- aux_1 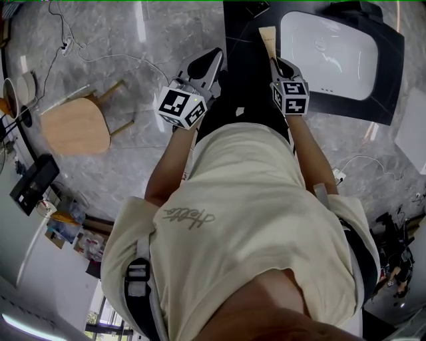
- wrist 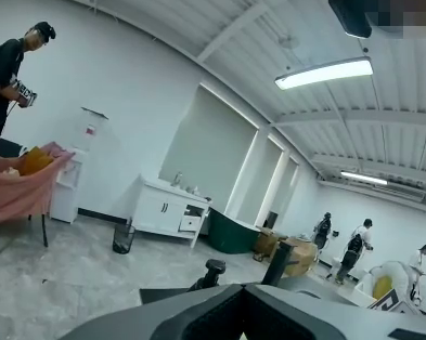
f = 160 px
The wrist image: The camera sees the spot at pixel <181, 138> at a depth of nine feet.
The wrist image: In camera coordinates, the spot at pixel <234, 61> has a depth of eight feet.
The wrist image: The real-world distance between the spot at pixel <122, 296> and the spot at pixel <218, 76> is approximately ten feet.
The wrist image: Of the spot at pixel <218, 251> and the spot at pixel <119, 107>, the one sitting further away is the spot at pixel <218, 251>.
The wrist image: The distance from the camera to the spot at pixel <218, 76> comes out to nine feet.
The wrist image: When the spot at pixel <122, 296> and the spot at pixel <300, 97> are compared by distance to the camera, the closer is the spot at pixel <122, 296>.
